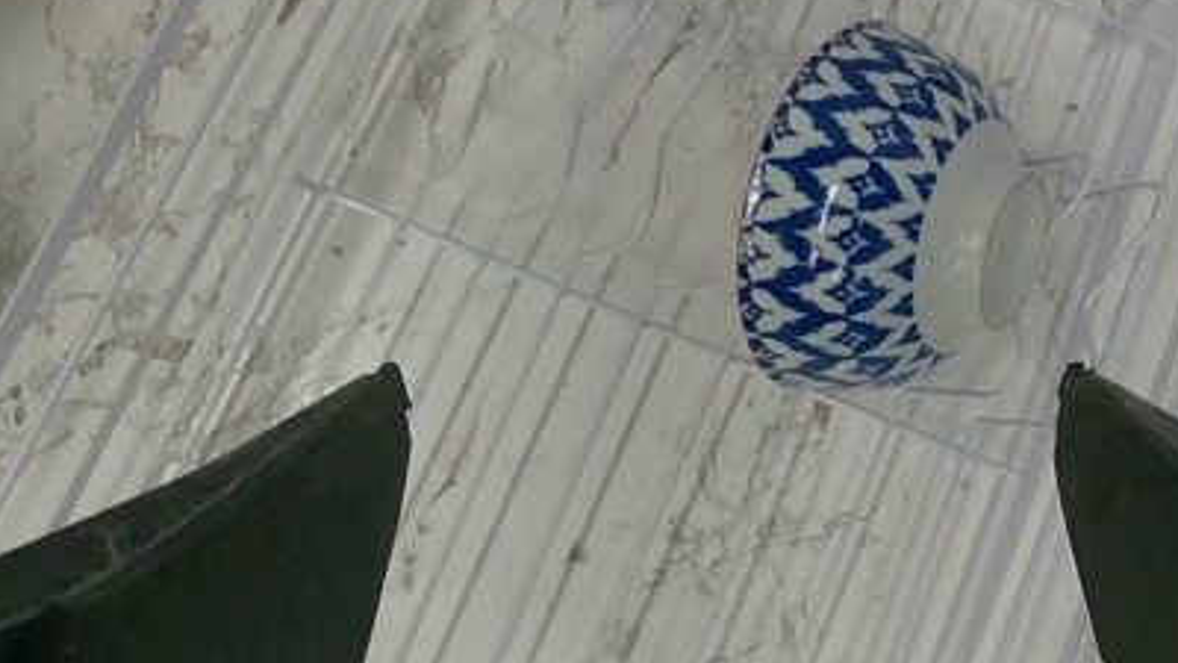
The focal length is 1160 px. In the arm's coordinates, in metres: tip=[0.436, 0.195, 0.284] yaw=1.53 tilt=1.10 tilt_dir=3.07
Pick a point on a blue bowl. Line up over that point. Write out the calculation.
Blue bowl: pixel (873, 207)
Spot straight below the gripper: (692, 479)
Error right in the picture ≈ 0.045 m
Error up in the picture ≈ 0.066 m
Picture right, in the arm's axes = (cos(yaw), sin(yaw)) = (cos(1.53), sin(1.53)) = (0.041, 0.999)
Picture up, in the arm's axes = (-sin(yaw), cos(yaw)) = (-0.999, 0.041)
Move = error right × picture right + error up × picture up = 0.045 × (0.041, 0.999) + 0.066 × (-0.999, 0.041) = (-0.064, 0.048) m
New position = tip + move = (0.436, 0.195) + (-0.064, 0.048) = (0.372, 0.243) m
Distance to move = √((-0.064)² + 0.048²) = 0.080 m
Lined up before moving (within 0.02 m)? 0.080 ≥ 0.02, so no
